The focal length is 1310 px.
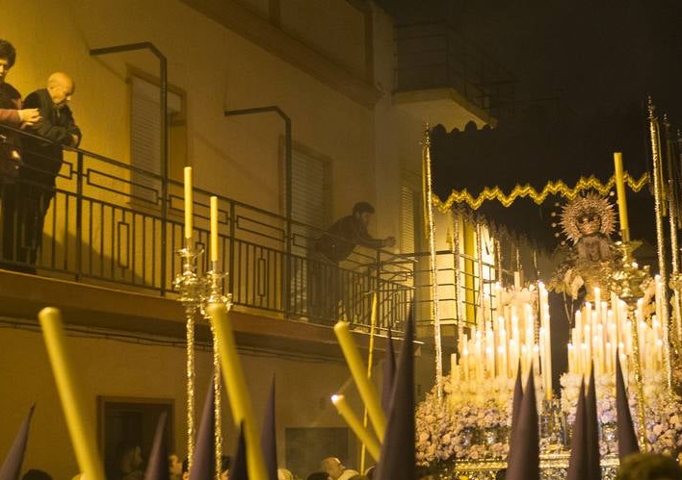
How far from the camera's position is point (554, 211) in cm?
1903

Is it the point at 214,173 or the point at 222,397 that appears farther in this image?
the point at 214,173

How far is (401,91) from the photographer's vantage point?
22.4m

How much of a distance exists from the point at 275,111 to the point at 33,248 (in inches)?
264

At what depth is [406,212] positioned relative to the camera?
75.6ft

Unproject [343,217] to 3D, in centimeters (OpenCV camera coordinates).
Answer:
(4, -33, 1952)

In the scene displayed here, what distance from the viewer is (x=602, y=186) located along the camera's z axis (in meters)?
18.0

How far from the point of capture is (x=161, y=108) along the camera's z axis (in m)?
14.9

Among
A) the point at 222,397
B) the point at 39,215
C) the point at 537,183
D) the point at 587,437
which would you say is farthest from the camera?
the point at 537,183

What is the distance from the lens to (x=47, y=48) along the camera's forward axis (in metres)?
14.2

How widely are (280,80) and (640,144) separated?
6.26 m

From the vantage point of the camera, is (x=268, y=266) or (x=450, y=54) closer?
(x=268, y=266)

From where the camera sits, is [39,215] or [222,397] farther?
[222,397]

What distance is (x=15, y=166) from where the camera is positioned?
11.7m

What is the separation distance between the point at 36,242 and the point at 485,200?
33.6ft

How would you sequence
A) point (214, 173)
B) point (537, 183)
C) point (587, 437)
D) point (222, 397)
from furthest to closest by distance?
1. point (537, 183)
2. point (214, 173)
3. point (222, 397)
4. point (587, 437)

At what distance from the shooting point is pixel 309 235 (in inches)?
769

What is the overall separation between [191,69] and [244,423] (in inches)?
528

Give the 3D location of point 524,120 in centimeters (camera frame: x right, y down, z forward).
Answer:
(328, -213, 2344)

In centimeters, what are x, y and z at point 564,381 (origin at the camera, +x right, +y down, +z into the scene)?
(203, 128, 1179)

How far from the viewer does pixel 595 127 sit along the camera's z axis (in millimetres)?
21680

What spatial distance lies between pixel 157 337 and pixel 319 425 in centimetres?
460

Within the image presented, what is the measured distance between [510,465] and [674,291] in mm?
7333
